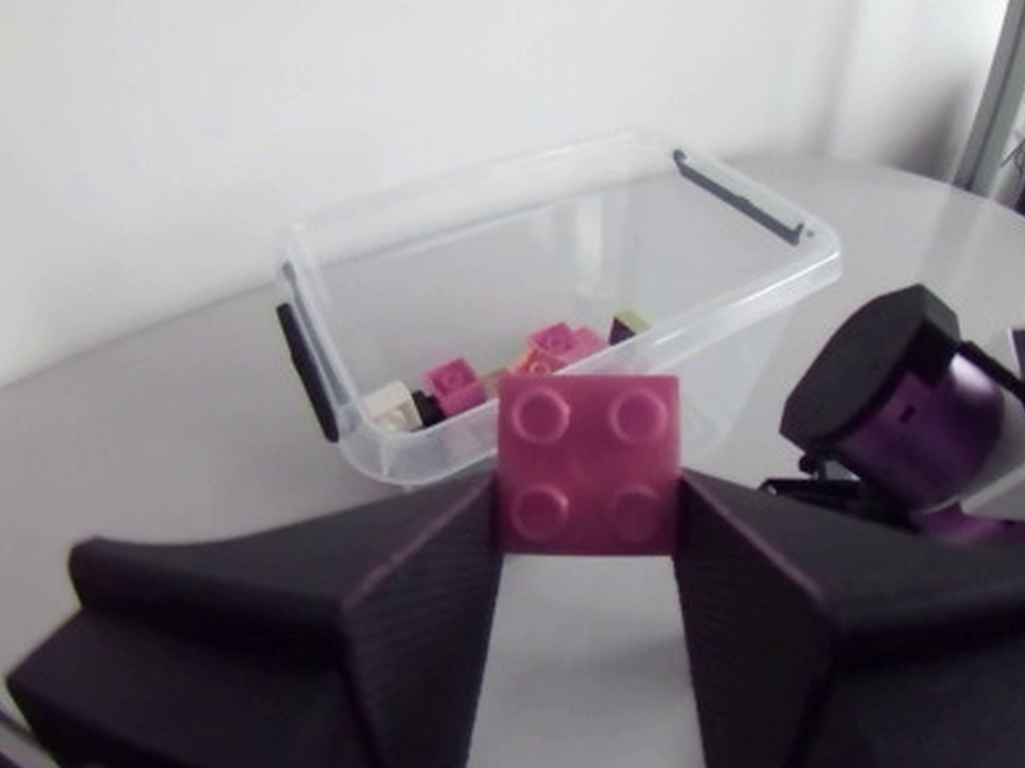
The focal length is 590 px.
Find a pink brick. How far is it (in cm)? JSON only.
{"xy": [591, 425], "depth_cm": 9.7}
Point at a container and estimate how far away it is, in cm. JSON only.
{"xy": [591, 229], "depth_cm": 43.6}
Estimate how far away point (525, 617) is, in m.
0.321
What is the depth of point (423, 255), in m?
0.360
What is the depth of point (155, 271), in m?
0.472
